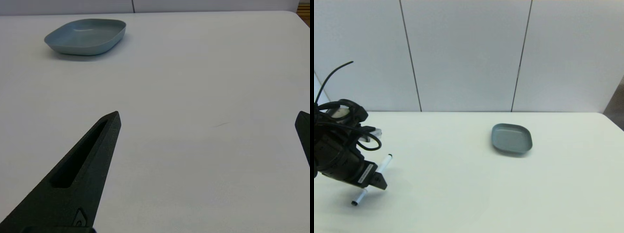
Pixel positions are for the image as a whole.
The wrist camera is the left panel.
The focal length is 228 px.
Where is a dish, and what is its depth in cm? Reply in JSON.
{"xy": [85, 35], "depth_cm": 51.8}
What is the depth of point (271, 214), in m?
0.238
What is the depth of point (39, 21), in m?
0.573
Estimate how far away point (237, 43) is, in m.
0.481
